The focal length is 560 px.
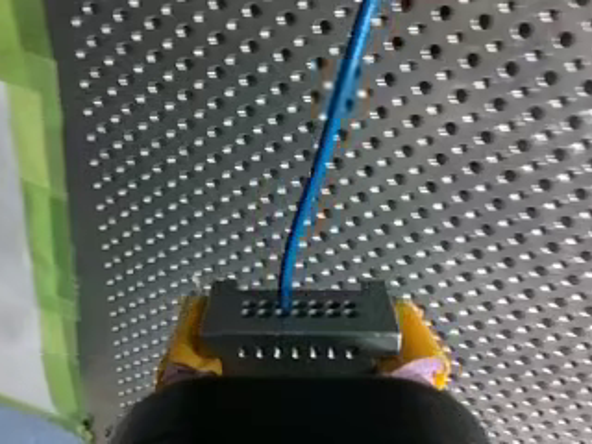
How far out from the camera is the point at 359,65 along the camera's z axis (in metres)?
0.315

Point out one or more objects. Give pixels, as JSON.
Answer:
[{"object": "black connector", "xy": [300, 324]}]

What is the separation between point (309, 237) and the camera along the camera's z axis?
0.394 metres

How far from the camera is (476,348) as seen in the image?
16.19 inches

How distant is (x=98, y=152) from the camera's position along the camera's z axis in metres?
0.401

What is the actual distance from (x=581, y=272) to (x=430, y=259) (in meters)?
0.092

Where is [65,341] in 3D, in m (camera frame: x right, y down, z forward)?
(-0.230, 0.119, 0.554)

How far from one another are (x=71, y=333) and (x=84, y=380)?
73 millimetres

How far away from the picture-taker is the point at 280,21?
31.2 centimetres

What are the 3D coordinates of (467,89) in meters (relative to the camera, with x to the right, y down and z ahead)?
(0.093, -0.072, 0.306)

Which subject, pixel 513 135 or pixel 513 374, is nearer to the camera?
pixel 513 135

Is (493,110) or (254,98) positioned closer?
(493,110)

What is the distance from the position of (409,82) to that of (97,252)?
29.3 centimetres

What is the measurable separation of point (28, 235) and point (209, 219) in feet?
0.589

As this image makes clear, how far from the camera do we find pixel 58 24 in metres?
0.350

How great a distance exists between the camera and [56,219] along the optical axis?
453 millimetres

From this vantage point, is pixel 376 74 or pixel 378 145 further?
pixel 378 145

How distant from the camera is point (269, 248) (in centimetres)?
40.9
